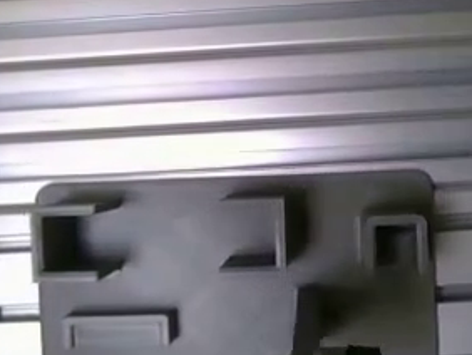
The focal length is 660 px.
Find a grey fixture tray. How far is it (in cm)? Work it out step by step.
Pixel: (194, 295)
Edges: (43, 326), (434, 311)
Apparent span = sqrt((434 - 43)^2 + (326 - 311)^2) = 391 px
Physical span ≈ 21.4 cm
Depth = focal length * physical span / apparent span = 660 * 21.4 / 391 = 36.1 cm
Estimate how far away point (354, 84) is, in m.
0.361
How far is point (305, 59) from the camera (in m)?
0.361
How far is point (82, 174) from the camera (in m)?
0.368
